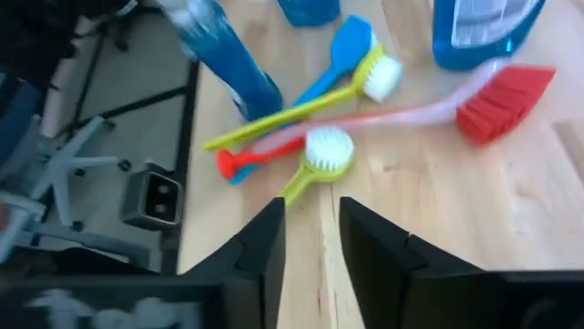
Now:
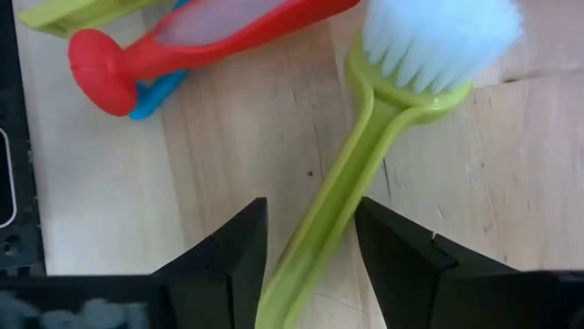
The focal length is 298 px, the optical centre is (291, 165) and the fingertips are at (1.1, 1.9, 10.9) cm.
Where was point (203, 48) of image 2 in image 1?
[263, 155]
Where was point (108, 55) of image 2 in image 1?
[227, 157]
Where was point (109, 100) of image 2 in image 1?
[225, 173]
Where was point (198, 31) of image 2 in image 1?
[260, 150]
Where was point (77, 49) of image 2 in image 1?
[221, 155]
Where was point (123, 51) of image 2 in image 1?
[233, 156]
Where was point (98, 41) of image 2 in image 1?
[228, 153]
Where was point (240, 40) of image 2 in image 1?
[273, 153]
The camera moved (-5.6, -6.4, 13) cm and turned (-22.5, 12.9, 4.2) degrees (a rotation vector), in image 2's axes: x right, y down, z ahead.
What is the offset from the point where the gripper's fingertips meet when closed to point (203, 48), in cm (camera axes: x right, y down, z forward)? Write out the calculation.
Match in image 1: (263, 155)
Lens distortion: small
With the camera's turn undone = (263, 155) rotated by (22.5, -12.9, -4.2) degrees = (180, 31)
Disparity in x = 180 - 203 = -23 px
Pixels from centre = 180 - 291 = -111 px
Depth = (focal length * move right - pixels from centre * move ahead) / disparity = (298 * (-5.6) - (-111) * 13) / (-23) = (-1668.8 - (-1443)) / (-23) = -225.8 / (-23) = 9.8 cm
Right of the camera = (x - centre x) * depth / focal length = (203 - 291) * 9.8 / 298 = -2.9 cm
Down from the camera = (y - centre y) * depth / focal length = (48 - 165) * 9.8 / 298 = -3.8 cm
From the fingertips = (right, down, depth) - fingertips = (-2.9, -3.8, 9.8) - (1.1, 1.9, 10.9) = (-4.0, -5.7, -1.1) cm
Between the fingers? no
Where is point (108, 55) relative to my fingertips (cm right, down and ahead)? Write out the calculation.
Match in image 1: (227, 157)
Lens distortion: small, but the parallax is too slight for a reliable depth
Depth ~ 9.8 cm
Right of the camera = (x - centre x) * depth / focal length = (108 - 291) * 9.8 / 298 = -6.0 cm
Down from the camera = (y - centre y) * depth / focal length = (55 - 165) * 9.8 / 298 = -3.6 cm
From the fingertips = (right, down, depth) - fingertips = (-6.0, -3.6, 9.8) - (1.1, 1.9, 10.9) = (-7.1, -5.5, -1.1) cm
Between the fingers? no
